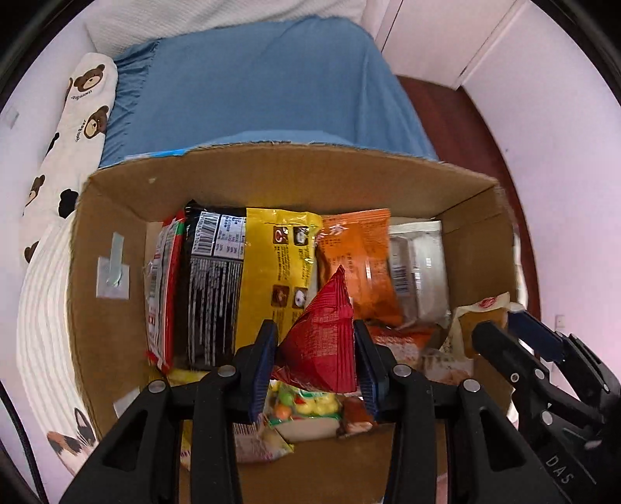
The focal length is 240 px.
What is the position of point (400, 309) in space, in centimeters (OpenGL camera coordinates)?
(8.7, -4.4, -21.1)

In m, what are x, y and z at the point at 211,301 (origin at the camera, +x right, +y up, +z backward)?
(-0.073, -0.029, -0.168)

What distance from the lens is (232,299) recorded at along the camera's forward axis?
0.173 meters

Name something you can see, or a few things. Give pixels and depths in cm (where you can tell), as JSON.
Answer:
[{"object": "red triangular snack packet", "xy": [322, 341], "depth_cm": 10.5}, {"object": "bear-print pillow", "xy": [78, 128]}, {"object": "blue sheet", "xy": [252, 85], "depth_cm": 62.7}]

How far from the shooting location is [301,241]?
202mm

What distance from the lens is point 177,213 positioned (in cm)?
18.0

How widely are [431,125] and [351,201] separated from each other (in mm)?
1522

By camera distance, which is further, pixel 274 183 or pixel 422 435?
pixel 274 183

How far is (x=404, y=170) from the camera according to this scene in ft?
0.500

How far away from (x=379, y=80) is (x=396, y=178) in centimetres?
79.6

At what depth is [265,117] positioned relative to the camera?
0.611 m

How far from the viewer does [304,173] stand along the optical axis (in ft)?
0.503

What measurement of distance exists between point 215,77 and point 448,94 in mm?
1765

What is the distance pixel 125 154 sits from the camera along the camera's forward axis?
55.3 centimetres

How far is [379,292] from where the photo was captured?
0.206 meters

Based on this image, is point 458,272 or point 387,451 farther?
point 458,272

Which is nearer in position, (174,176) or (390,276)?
(174,176)

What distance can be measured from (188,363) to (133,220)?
12.4cm
